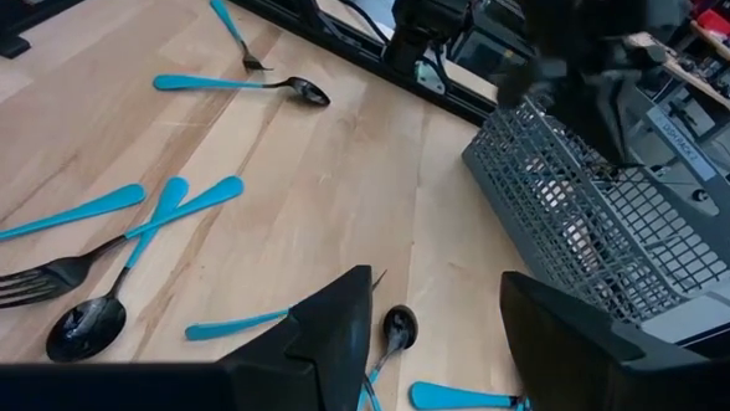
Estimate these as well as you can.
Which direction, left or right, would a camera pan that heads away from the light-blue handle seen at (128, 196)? Right.
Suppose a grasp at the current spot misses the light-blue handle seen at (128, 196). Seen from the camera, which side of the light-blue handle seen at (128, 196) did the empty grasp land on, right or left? Right.
